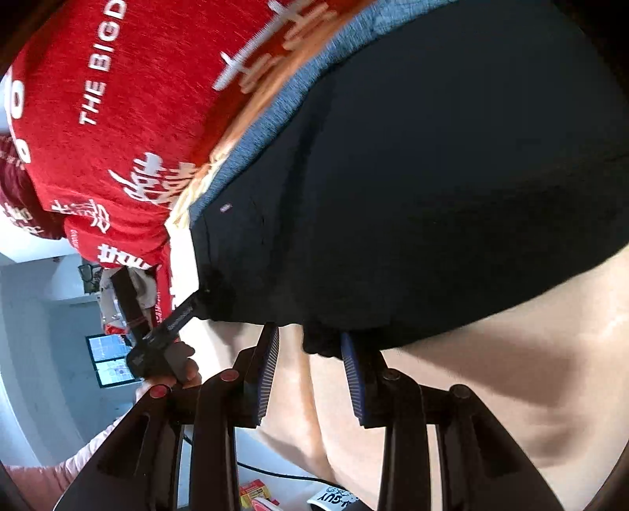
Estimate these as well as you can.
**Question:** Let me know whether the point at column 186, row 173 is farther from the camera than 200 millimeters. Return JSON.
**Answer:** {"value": true}

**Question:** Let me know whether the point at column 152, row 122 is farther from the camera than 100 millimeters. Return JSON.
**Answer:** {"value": true}

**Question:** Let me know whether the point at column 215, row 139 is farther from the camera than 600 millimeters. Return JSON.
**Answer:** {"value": false}

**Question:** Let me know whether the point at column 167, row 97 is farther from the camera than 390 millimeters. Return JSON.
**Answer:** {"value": false}

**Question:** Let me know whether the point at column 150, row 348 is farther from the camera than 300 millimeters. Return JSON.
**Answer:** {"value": false}

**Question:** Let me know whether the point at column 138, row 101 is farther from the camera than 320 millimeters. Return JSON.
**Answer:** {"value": false}

